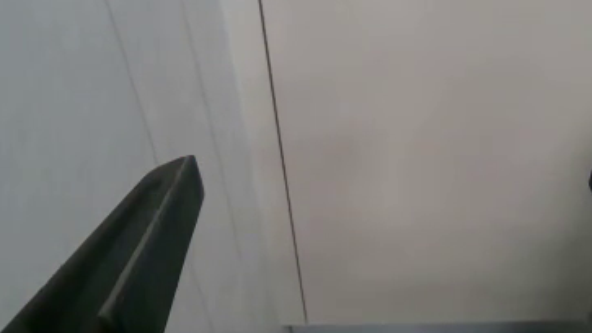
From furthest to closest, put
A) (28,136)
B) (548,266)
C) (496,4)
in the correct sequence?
1. (548,266)
2. (496,4)
3. (28,136)

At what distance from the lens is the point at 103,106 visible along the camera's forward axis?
0.247m

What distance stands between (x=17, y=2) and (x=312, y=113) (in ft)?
1.109

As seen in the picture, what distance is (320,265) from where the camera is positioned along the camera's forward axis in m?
0.633

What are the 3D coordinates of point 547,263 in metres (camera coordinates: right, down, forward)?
(0.303, 0.117, 0.607)

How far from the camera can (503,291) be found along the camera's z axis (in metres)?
0.641

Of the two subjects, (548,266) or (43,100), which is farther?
(548,266)

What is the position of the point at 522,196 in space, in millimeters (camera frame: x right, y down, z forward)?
(245, 32, 550)

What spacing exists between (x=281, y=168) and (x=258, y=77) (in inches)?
4.09

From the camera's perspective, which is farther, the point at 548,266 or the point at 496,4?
the point at 548,266

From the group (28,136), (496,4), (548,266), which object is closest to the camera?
(28,136)

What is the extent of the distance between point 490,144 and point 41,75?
423 millimetres

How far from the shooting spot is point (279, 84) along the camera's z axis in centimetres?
49.9

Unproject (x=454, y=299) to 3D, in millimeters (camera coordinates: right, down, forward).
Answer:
(202, 170, 654)

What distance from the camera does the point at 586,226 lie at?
0.569 m

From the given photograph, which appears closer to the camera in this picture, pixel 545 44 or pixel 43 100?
pixel 43 100

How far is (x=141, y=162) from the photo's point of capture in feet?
0.921

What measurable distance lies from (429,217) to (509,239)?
102 millimetres

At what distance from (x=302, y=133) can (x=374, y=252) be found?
7.05 inches

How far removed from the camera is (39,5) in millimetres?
206

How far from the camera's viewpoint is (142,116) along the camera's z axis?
285mm

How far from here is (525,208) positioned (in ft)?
1.834

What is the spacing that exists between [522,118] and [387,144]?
13.4 centimetres
